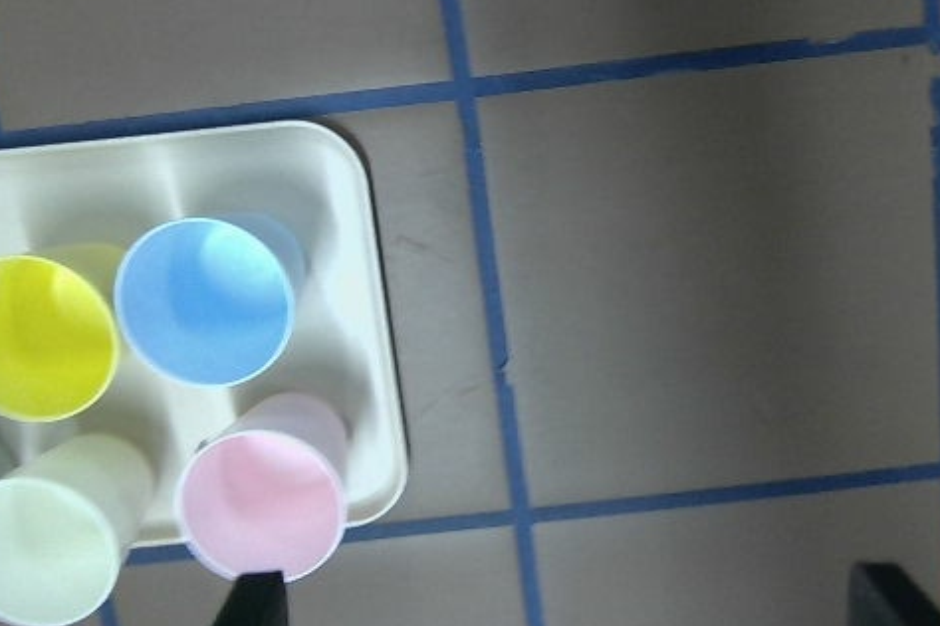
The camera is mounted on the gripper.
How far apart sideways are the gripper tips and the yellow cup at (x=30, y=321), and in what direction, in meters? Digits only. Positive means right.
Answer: -0.234
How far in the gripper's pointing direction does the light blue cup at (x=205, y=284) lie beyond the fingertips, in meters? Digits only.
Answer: 0.276
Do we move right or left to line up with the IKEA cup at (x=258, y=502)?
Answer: left
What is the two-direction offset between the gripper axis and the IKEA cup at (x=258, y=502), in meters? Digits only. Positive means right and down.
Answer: [-0.124, 0.089]
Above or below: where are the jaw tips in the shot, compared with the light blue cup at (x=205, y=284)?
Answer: Below
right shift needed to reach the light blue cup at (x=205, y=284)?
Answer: Nope
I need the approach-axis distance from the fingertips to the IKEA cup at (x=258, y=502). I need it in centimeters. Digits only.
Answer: 26.5
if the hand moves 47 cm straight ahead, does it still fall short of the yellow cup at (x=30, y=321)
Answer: Nope
